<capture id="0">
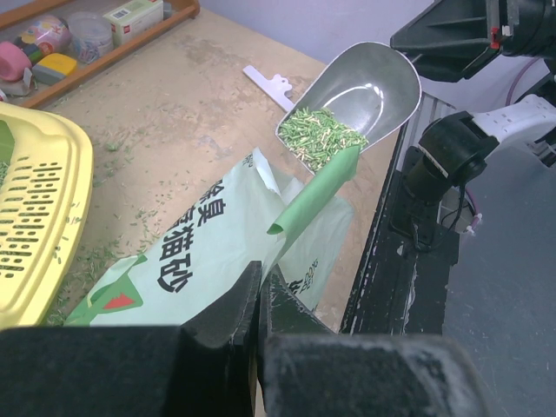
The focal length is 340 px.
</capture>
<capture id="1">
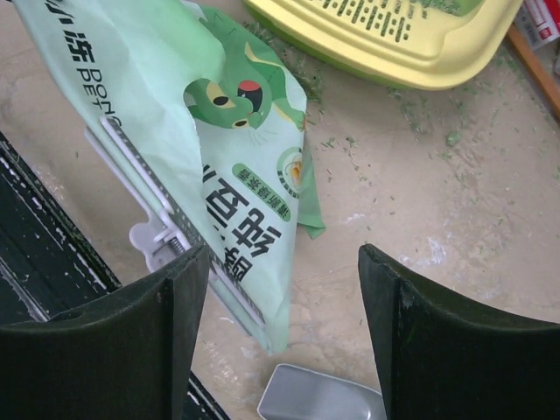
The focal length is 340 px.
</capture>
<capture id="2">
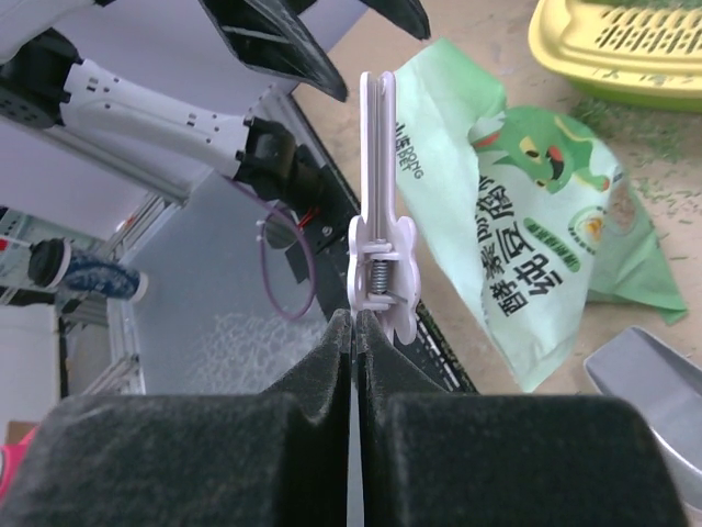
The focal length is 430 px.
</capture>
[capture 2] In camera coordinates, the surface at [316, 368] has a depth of 3.7 inches.
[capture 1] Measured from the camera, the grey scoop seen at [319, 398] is 14.2 inches away.
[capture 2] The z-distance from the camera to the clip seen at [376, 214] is 6.3 inches.
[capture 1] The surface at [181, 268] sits 4.6 inches from the camera.
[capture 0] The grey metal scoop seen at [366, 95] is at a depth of 12.1 inches.
